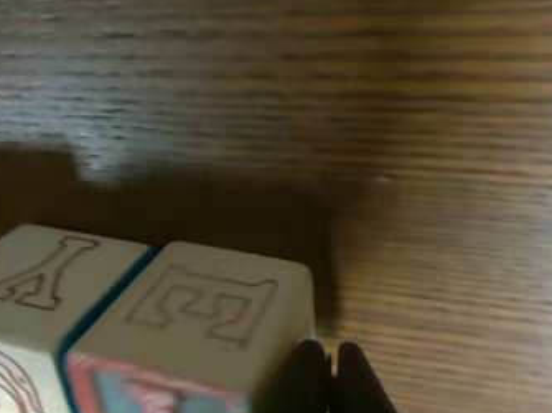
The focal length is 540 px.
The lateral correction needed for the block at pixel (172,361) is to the left.
